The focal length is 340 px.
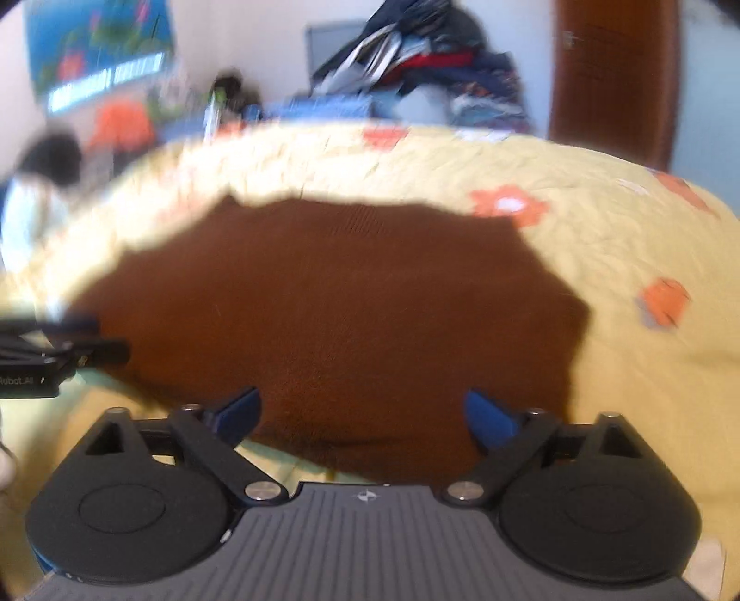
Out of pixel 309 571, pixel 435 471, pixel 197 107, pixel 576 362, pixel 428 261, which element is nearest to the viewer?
pixel 309 571

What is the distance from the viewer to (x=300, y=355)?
211mm

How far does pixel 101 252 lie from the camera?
0.362 metres

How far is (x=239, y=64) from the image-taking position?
2.202 meters

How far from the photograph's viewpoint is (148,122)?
1.137 m

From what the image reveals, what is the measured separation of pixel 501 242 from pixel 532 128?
213.6cm

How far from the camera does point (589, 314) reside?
0.710 ft

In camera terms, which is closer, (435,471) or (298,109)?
(435,471)

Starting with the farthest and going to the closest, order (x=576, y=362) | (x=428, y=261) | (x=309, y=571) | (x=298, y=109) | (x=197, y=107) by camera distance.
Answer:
(x=197, y=107), (x=298, y=109), (x=428, y=261), (x=576, y=362), (x=309, y=571)

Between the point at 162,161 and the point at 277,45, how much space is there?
89.71 inches

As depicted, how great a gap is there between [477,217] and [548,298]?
0.131 metres

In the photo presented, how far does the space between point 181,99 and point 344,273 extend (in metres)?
2.486

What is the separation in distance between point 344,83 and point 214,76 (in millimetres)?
1474

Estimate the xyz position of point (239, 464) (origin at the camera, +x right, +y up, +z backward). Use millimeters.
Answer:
(-27, -33, -64)

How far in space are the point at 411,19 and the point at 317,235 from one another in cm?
184.2

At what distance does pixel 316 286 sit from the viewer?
26.1 cm

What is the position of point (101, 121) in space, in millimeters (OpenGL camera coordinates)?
(-1186, 843, -1015)

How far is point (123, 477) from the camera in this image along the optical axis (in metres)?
0.050

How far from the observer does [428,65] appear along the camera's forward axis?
1.512 m

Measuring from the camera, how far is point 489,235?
11.30 inches

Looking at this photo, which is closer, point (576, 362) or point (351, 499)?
point (351, 499)

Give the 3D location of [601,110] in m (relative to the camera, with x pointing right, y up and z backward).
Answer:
(1.558, 1.315, -1.585)

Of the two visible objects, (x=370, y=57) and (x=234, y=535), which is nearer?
(x=234, y=535)
